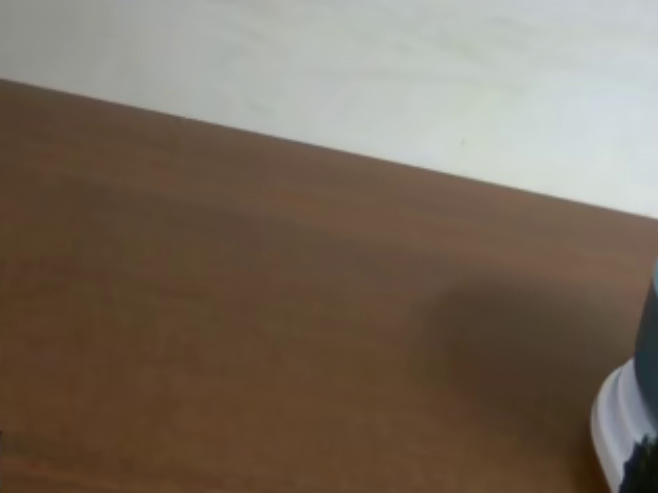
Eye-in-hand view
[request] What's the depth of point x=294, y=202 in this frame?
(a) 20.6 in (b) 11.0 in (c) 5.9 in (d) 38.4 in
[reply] (a) 20.6 in
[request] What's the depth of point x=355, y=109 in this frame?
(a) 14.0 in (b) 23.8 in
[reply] (b) 23.8 in
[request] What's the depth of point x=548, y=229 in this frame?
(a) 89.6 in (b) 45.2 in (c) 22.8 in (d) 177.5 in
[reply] (c) 22.8 in
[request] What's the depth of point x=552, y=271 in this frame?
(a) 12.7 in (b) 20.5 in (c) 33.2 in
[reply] (b) 20.5 in
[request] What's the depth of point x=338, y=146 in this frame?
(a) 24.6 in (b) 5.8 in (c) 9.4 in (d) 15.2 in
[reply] (a) 24.6 in
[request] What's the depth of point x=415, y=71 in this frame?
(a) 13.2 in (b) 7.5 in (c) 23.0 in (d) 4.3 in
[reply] (c) 23.0 in
